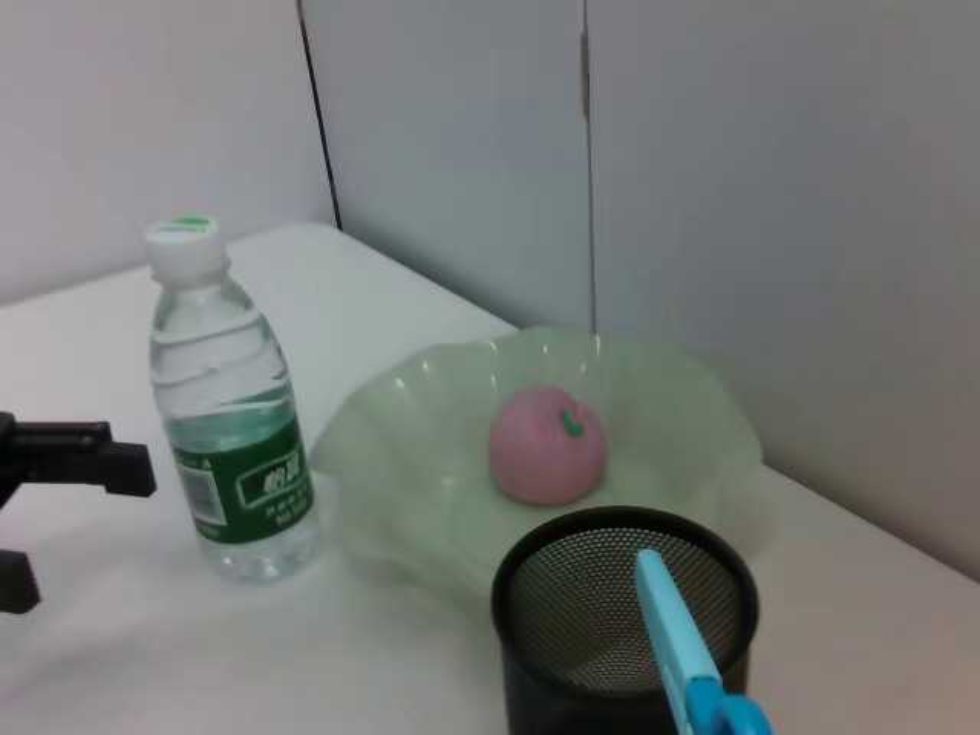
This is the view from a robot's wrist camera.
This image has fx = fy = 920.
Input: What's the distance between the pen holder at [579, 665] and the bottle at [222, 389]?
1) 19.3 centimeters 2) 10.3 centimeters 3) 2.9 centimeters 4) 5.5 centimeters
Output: 1) 19.3 centimeters
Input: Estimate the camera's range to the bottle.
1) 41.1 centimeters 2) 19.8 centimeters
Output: 1) 41.1 centimeters
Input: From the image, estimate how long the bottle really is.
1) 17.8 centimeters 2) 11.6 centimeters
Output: 1) 17.8 centimeters
